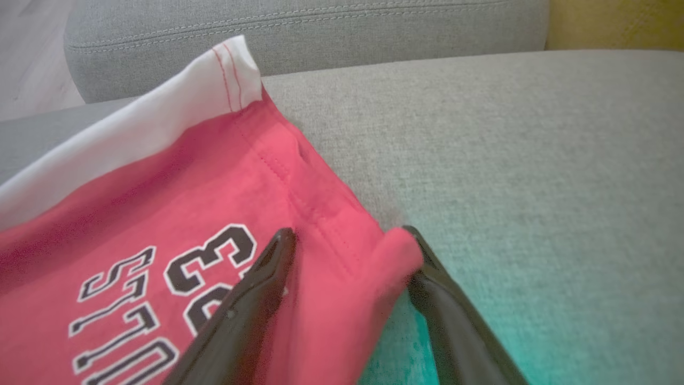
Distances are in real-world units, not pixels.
Between point (506, 31) and point (225, 35), the distance is 27.4 cm.
Between point (154, 35) and point (104, 93), the distance is 10.4 cm.
Between point (349, 22) and point (95, 74), the distance is 28.6 cm.
The distance between the camera and point (506, 31) comes out to 24.9 cm.
The photo places point (542, 60) at a depth of 13.7 cm.
Measured from the camera, point (95, 74) is 28.0 cm away.
